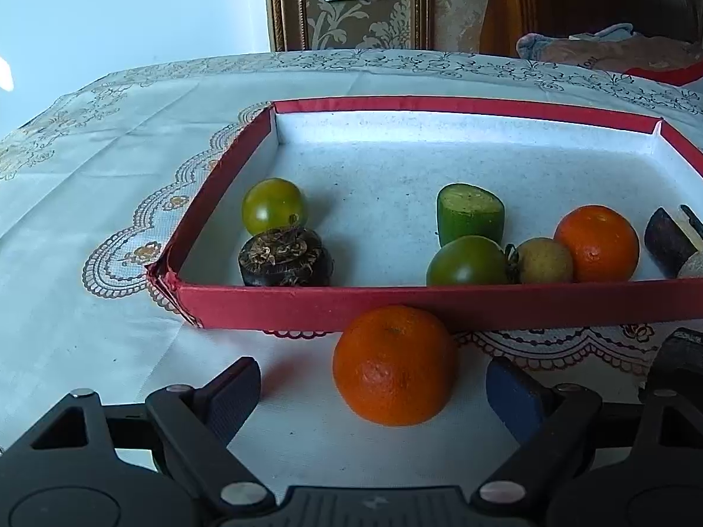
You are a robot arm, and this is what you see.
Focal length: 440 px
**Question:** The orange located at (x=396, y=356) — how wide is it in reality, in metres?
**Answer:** 0.041

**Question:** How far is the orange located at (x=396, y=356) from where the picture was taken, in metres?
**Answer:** 0.135

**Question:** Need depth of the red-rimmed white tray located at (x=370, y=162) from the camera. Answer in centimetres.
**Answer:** 29.6

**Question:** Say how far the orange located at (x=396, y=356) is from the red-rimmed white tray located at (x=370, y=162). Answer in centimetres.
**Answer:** 18.7

